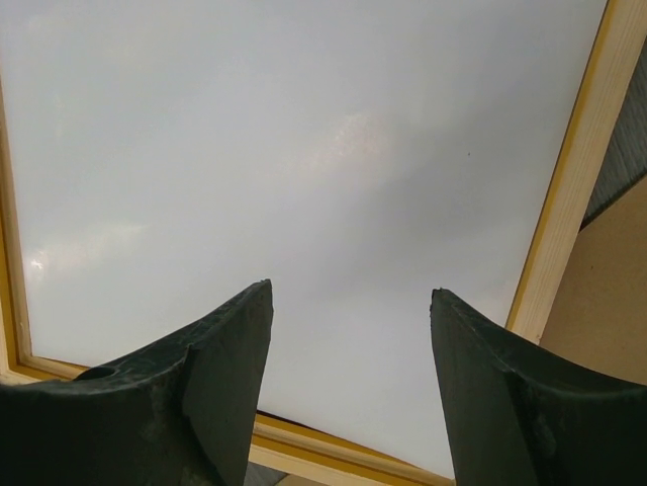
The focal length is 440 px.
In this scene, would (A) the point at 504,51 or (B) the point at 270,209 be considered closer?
(A) the point at 504,51

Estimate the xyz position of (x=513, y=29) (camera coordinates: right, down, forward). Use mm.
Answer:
(85, -96, 189)

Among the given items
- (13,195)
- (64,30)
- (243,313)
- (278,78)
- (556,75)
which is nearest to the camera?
(243,313)

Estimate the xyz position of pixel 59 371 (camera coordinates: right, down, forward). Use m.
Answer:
(-0.187, 0.091, 0.323)

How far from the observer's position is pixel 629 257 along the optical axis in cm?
20.4

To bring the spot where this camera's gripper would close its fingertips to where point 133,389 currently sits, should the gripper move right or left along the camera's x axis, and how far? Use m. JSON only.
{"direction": "left", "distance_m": 0.035}

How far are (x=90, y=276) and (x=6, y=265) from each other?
5.6cm

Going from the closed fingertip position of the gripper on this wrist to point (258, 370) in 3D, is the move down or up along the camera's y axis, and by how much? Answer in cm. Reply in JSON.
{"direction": "down", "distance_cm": 2.0}

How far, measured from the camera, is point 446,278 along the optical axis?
0.233 meters

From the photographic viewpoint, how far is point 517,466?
0.067 metres

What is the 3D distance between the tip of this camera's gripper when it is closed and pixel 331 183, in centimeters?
9.8

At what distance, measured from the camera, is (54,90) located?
26.2 cm

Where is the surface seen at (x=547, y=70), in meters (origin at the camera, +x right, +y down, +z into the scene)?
(0.101, -0.078, 0.190)

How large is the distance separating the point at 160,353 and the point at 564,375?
75mm

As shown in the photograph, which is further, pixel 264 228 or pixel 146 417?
pixel 264 228

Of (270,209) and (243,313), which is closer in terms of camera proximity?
(243,313)

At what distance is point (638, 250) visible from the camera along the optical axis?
202 millimetres

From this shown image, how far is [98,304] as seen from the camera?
30.3 centimetres

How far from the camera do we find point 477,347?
0.088 m

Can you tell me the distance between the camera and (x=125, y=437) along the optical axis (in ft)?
0.193

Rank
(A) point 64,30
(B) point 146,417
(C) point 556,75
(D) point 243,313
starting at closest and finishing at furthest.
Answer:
1. (B) point 146,417
2. (D) point 243,313
3. (C) point 556,75
4. (A) point 64,30

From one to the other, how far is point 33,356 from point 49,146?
15.5 centimetres

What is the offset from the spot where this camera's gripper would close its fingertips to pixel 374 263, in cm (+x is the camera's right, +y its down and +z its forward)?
(2.0, -0.6, 9.2)

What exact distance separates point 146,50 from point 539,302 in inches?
9.75

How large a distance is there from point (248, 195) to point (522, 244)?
150 mm

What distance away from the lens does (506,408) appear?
0.231 feet

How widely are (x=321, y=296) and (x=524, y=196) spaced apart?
12.3cm
